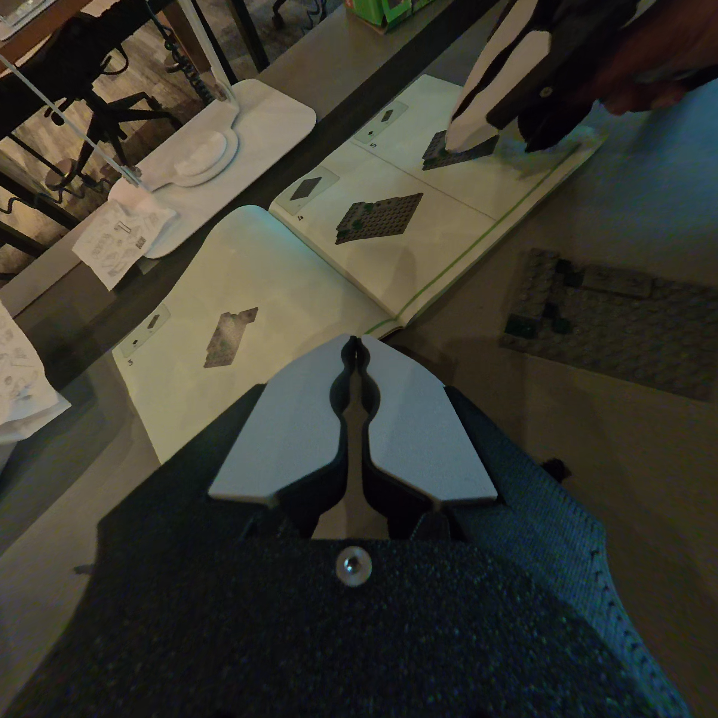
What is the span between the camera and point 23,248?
1.386m

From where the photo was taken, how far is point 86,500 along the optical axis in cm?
22.1

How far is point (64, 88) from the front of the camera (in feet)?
3.503

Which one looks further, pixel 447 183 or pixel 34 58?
pixel 34 58

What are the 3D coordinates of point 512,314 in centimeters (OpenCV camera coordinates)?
(9.0, -2.6, 17.7)

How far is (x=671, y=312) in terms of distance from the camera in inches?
6.50

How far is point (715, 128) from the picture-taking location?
0.643ft

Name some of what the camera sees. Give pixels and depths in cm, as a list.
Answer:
- open instruction booklet (388, 272): 21.6 cm
- grey lego baseplate (622, 322): 17.1 cm

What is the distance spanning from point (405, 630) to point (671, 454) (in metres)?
0.178

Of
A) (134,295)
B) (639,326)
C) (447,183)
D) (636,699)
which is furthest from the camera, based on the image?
(134,295)

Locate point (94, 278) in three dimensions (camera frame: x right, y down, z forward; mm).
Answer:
(-273, -83, 311)

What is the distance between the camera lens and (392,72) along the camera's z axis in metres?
0.303

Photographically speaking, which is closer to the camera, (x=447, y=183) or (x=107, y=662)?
(x=107, y=662)

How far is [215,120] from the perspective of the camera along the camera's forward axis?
1.130ft

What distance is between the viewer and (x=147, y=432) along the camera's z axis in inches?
9.00

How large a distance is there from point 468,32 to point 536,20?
7.13 inches

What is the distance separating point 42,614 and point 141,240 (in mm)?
304

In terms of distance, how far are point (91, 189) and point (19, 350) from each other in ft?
7.393
